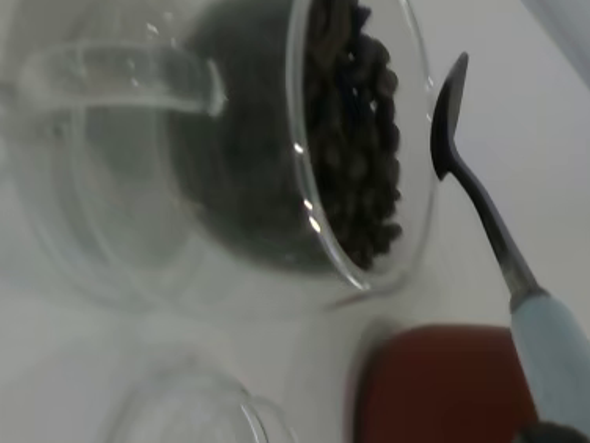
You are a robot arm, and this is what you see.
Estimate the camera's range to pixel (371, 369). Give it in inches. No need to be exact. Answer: Close to 16 in.
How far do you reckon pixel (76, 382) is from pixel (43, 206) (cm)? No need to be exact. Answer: 5 cm
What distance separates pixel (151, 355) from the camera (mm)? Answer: That's 281 mm.
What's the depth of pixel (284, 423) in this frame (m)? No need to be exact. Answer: 0.35 m or so.
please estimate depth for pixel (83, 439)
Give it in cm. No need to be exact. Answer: Maybe 25 cm.
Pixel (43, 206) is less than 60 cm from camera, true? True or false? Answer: True.
